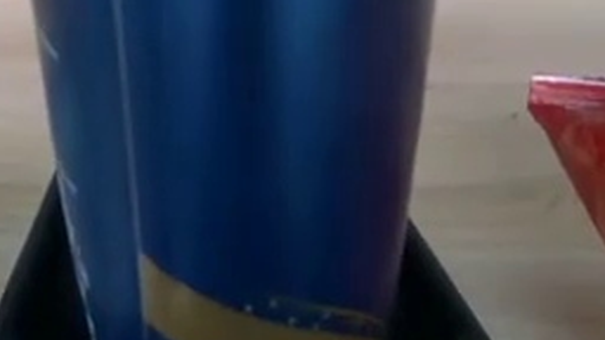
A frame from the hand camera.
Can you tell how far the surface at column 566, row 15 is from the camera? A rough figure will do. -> approximately 34 centimetres
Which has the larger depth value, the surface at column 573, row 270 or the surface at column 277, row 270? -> the surface at column 573, row 270
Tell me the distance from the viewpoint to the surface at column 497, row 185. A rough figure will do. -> approximately 25 centimetres
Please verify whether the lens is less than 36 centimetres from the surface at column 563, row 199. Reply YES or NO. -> YES
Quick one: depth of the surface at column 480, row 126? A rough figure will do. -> approximately 28 centimetres
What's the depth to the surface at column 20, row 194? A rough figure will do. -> approximately 25 centimetres
